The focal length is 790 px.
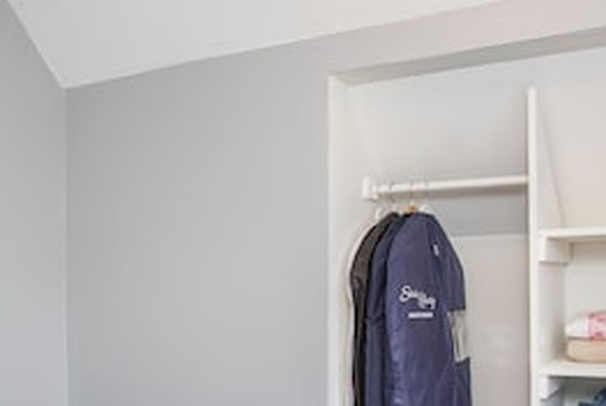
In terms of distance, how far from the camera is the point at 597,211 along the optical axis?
233 centimetres

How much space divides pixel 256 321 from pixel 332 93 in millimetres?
649

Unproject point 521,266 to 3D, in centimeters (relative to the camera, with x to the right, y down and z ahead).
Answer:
(62, 19, 246)

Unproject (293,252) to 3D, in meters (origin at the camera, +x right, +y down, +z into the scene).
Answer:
(-0.03, 0.14, 2.18)

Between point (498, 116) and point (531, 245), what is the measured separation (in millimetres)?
429

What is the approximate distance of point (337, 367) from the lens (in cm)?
213

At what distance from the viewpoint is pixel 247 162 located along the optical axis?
227 centimetres

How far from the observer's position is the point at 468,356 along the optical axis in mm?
2470

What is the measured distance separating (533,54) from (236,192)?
2.69 ft

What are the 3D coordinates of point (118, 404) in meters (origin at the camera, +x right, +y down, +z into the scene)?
(-0.58, 0.64, 2.39)

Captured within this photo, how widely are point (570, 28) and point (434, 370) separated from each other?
87cm

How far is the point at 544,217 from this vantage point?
2.06 metres

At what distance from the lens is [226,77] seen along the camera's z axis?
2313mm

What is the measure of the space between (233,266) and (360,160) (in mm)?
480

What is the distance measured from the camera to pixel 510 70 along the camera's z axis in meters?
2.20

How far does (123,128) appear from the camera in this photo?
8.08ft

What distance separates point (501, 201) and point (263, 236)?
681mm

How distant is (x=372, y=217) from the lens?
2.44 meters

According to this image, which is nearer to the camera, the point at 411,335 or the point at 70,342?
the point at 411,335

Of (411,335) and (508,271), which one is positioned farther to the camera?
(508,271)

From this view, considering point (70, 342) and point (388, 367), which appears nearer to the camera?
point (388, 367)
